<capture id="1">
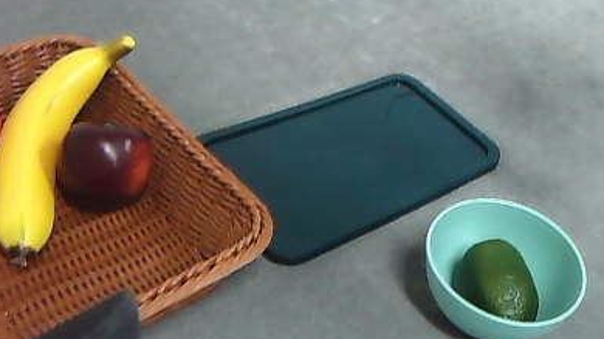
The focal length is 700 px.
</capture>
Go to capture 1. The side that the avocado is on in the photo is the right.
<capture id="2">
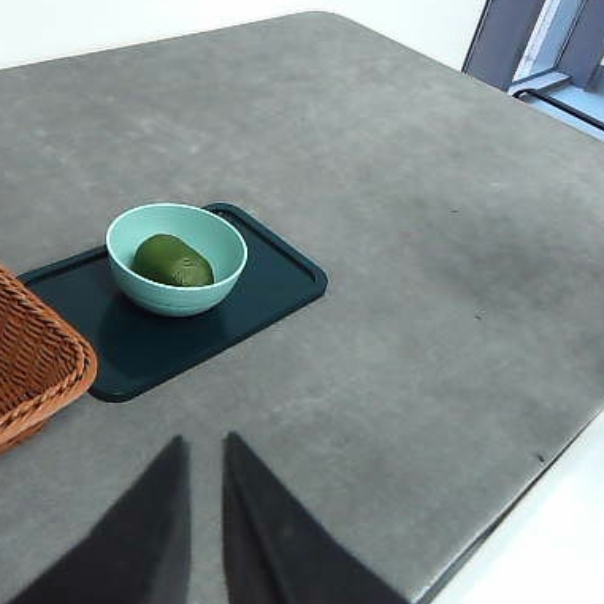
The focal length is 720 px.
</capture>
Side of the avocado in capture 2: left.
